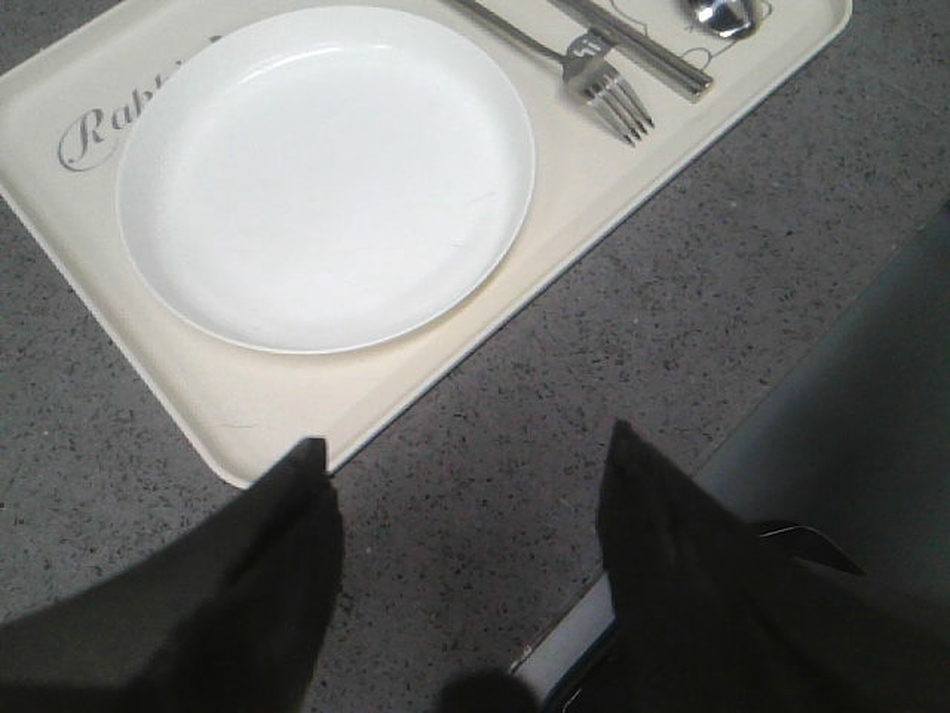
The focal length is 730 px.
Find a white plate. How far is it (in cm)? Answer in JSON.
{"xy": [328, 174], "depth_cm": 34.0}
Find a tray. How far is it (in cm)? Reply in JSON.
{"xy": [242, 404], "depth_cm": 29.7}
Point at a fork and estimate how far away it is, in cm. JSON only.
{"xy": [591, 80], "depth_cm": 33.8}
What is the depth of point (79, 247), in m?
0.332
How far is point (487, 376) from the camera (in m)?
0.299
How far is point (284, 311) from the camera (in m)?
0.311
